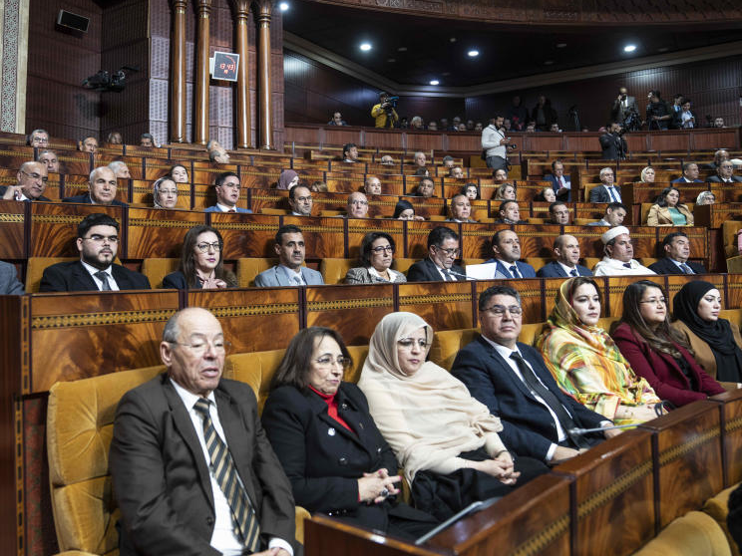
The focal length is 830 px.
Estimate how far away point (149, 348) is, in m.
3.56
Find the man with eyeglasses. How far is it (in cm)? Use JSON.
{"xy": [524, 386], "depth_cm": 408.5}
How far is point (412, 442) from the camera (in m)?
3.62
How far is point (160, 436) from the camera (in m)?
2.96
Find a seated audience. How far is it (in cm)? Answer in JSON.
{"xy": [437, 423], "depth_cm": 369.1}
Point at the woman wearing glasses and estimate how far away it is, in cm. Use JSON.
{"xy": [334, 440], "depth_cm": 336.5}
